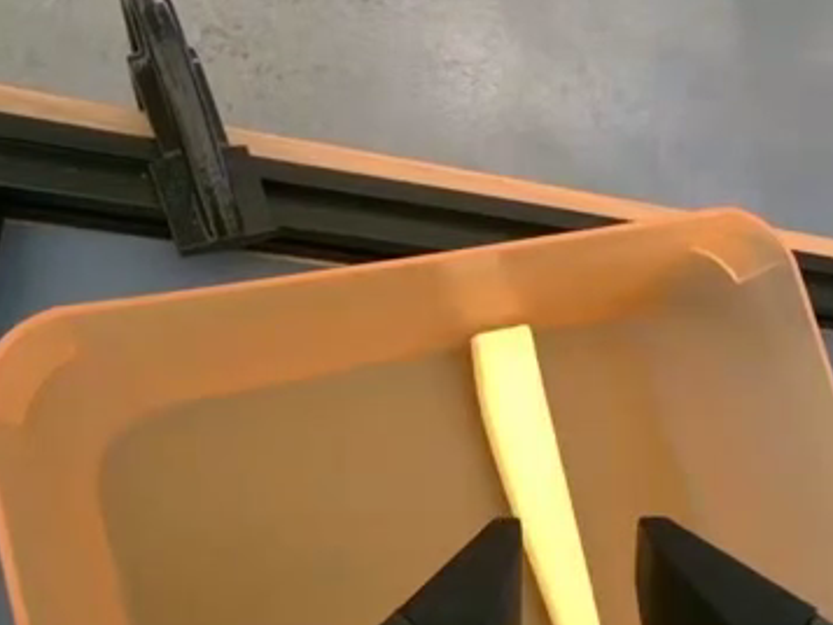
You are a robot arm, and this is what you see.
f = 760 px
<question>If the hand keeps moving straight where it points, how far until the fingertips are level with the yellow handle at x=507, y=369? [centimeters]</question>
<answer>Approx. 11.7 cm.</answer>
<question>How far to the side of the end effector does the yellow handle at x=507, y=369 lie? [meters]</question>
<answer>My estimate is 0.010 m to the left.</answer>
